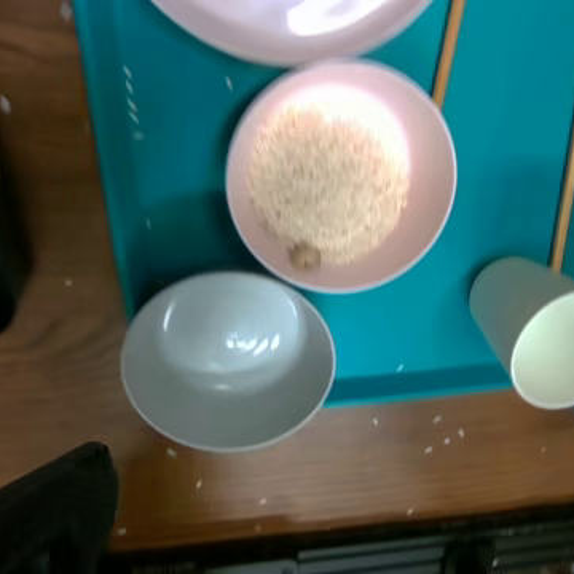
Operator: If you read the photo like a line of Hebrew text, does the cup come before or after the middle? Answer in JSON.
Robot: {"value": "before"}
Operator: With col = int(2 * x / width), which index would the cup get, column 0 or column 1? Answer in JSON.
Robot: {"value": "column 1"}
